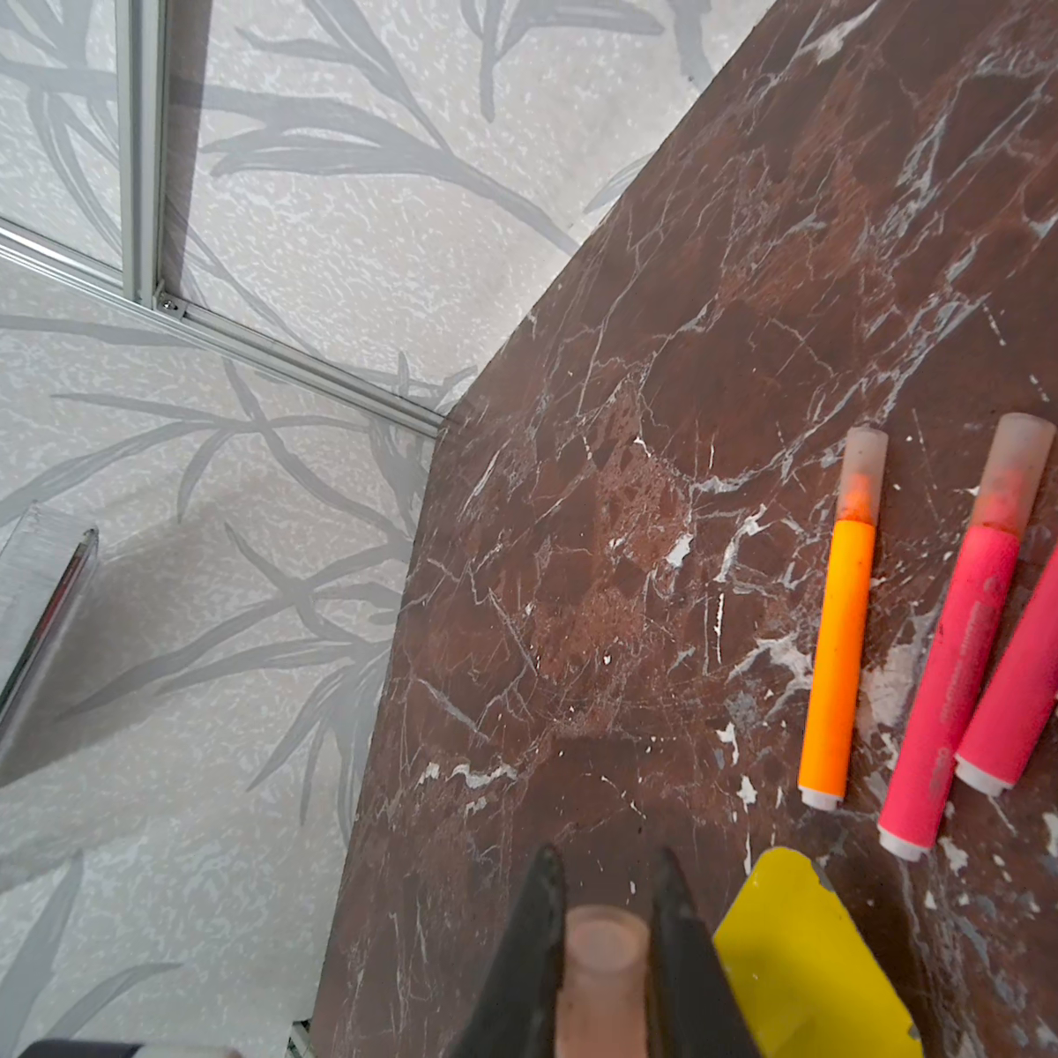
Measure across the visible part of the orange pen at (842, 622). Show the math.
Actual size ~ 13.4 cm
Edges: (818, 808), (868, 428)
Apparent size = sqrt((868 - 818)**2 + (808 - 428)**2) = 383 px
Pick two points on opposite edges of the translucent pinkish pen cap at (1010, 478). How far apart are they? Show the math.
Actual size ~ 3.4 cm
Edges: (996, 527), (1030, 415)
Apparent size = sqrt((1030 - 996)**2 + (527 - 415)**2) = 117 px
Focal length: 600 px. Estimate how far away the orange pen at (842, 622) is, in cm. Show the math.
Depth = focal length * actual size / apparent size = 600 * 13.4 / 383 = 21.0 cm
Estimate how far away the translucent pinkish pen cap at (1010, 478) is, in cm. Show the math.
Depth = focal length * actual size / apparent size = 600 * 3.4 / 117 = 17.4 cm
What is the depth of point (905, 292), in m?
0.25
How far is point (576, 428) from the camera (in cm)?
49.2
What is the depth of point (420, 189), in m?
0.62
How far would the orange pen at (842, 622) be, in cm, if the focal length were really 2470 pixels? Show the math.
Depth = focal length * actual size / apparent size = 2470 * 13.4 / 383 = 86.4 cm
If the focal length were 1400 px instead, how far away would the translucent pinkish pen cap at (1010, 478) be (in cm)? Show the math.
Depth = focal length * actual size / apparent size = 1400 * 3.4 / 117 = 40.7 cm
